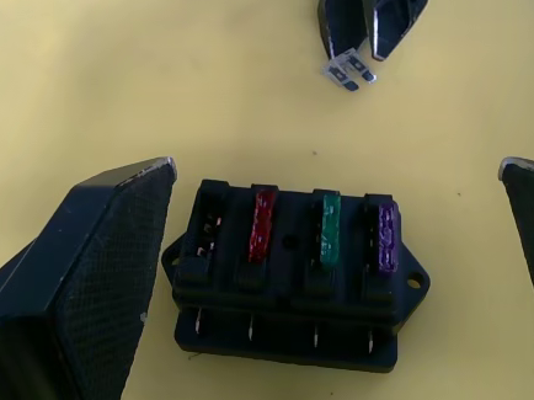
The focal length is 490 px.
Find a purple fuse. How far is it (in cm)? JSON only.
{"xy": [385, 234], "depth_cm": 12.1}
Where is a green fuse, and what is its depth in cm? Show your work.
Location: (327, 225)
Opposite edges: (329, 267), (331, 193)
Size in the image = sqrt((331 - 329)^2 + (267 - 193)^2) = 74 px
Real size ≈ 2.0 cm
Distance = focal length * real size / size in the image = 490 * 2.0 / 74 = 13.2 cm
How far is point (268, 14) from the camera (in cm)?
22.9
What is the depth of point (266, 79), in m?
0.203
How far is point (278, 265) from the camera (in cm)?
12.5
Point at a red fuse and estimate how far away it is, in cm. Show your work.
Location: (262, 218)
Opposite edges: (256, 263), (267, 187)
Size in the image = sqrt((267 - 256)^2 + (263 - 187)^2) = 77 px
Real size ≈ 2.0 cm
Distance = focal length * real size / size in the image = 490 * 2.0 / 77 = 12.7 cm
